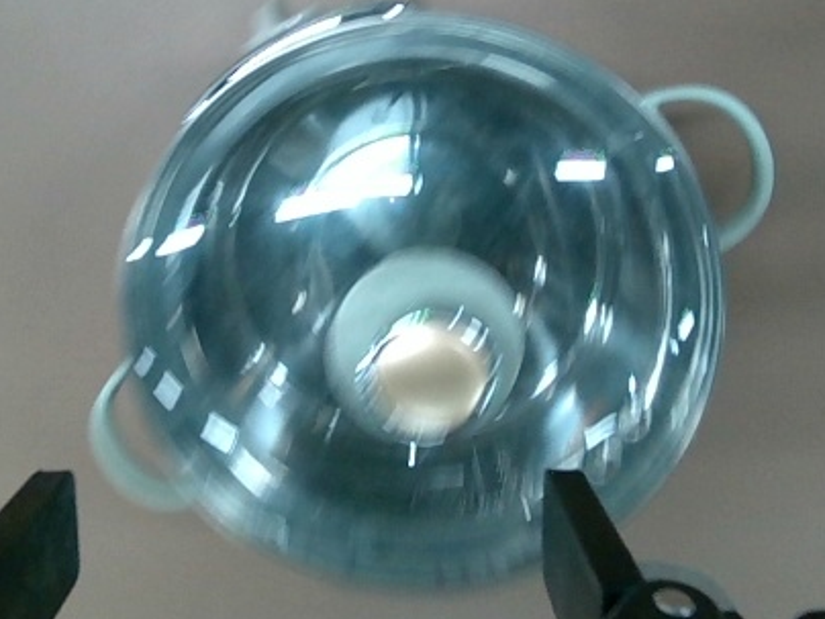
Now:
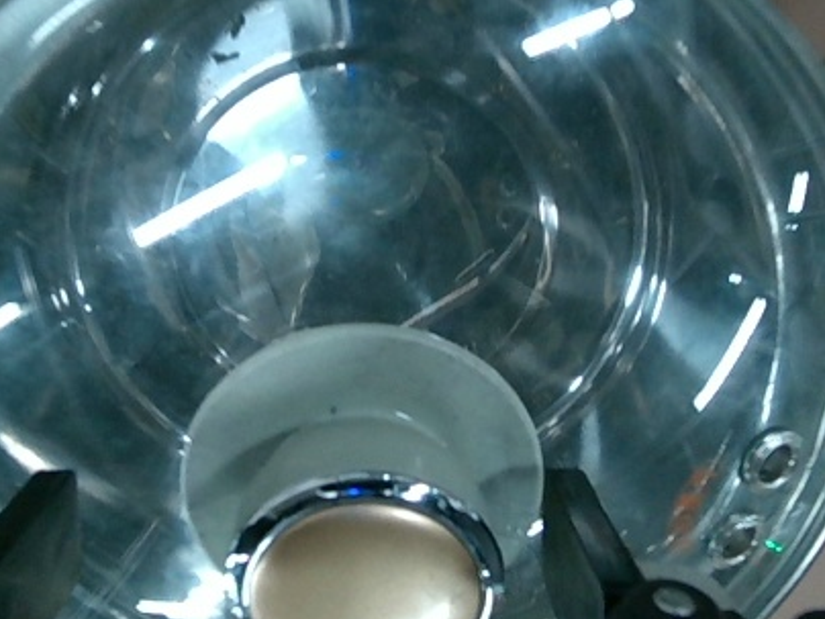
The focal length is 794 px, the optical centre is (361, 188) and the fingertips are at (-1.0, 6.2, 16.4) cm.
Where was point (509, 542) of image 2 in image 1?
[503, 395]
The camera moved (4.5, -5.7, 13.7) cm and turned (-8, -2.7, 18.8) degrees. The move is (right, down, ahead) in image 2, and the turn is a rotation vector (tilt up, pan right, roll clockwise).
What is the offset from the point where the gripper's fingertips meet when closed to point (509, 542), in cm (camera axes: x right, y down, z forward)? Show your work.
Same point in image 1: (503, 395)
Lens distortion: small
Corrected for the turn = (503, 395) rotated by (8, 2.7, -18.8) degrees = (579, 222)
Disparity in y = 222 - 542 = -320 px
Pixels from centre = 222 - 188 = 34 px
Depth = (focal length * move down - pixels from centre * move ahead) / disparity = (794 * (-5.7) - 34 * 13.7) / (-320) = (-4525.8 - 465.8) / (-320) = -4991.6 / (-320) = 15.6 cm
Right of the camera = (x - centre x) * depth / focal length = (509 - 361) * 15.6 / 794 = 2.9 cm
Down from the camera = (y - centre y) * depth / focal length = (542 - 188) * 15.6 / 794 = 7.0 cm
Offset = (right, down, depth) - fingertips = (2.9, 7.0, 15.6) - (-1.0, 6.2, 16.4) = (3.9, 0.8, -0.8) cm
Would closing now pinch that exact spot? maybe
